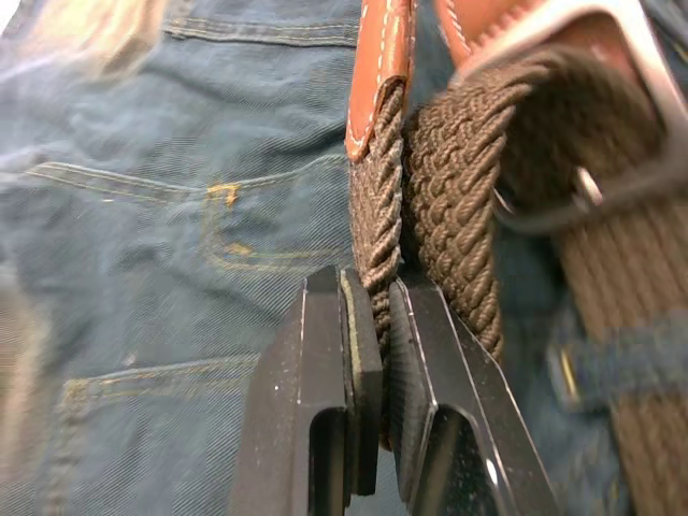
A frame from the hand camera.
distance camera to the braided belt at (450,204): 78 millimetres
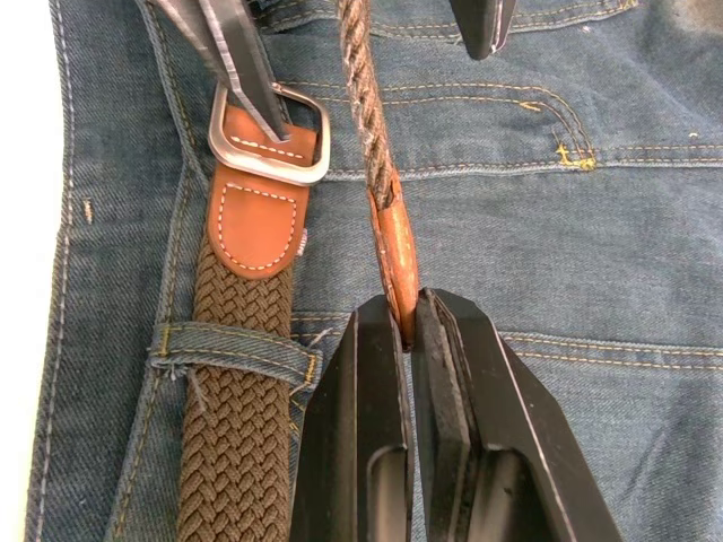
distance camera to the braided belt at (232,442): 120 millimetres
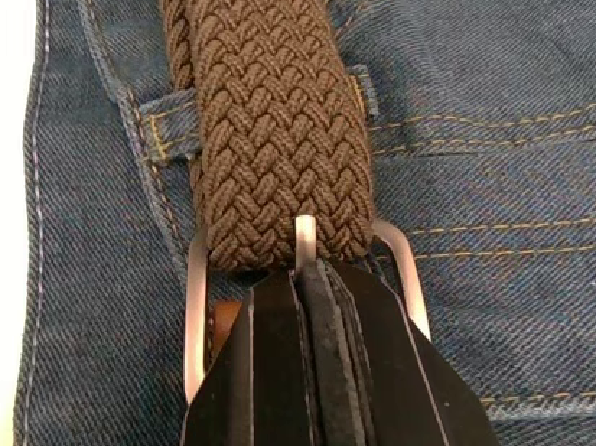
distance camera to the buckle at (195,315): 92 millimetres
